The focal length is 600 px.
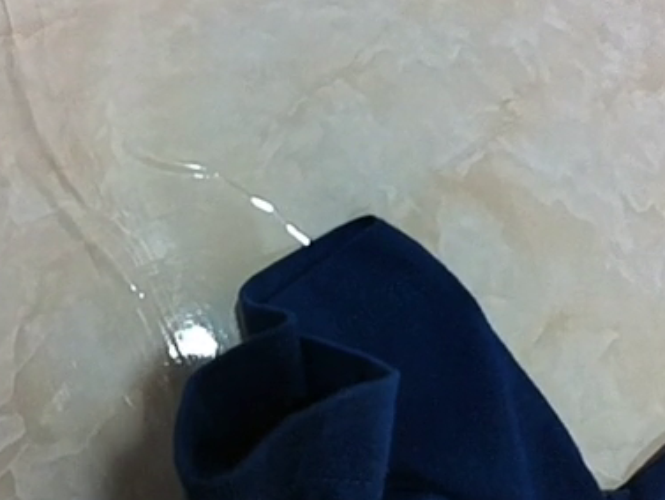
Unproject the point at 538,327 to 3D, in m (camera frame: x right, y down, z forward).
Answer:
(0.069, 0.025, 0.190)

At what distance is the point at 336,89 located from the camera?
0.192m

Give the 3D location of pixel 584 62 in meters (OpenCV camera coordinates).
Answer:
(0.101, -0.076, 0.220)

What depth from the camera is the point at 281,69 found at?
0.623ft

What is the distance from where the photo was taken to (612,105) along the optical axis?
0.219m

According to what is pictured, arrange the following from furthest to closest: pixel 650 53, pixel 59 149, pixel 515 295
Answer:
pixel 650 53 → pixel 515 295 → pixel 59 149

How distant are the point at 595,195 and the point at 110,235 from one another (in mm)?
167

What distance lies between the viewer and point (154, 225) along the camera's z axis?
0.557 feet

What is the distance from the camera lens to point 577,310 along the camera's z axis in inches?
7.68

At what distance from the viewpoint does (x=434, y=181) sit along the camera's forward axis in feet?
0.632

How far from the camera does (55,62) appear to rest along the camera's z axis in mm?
174

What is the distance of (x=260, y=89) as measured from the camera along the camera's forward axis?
0.186 metres

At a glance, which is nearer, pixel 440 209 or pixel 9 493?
pixel 9 493

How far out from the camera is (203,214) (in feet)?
0.570

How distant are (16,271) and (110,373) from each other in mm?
41

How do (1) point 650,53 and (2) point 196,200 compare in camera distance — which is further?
(1) point 650,53

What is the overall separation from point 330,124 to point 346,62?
2.4cm

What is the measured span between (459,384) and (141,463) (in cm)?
9.5

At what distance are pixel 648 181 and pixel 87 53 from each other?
209 mm

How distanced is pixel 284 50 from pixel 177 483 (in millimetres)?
139

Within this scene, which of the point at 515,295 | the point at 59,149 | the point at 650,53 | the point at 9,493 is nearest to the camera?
the point at 9,493

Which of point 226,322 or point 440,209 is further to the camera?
point 440,209

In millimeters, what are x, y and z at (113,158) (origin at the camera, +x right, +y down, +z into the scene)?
(-65, -28, 172)
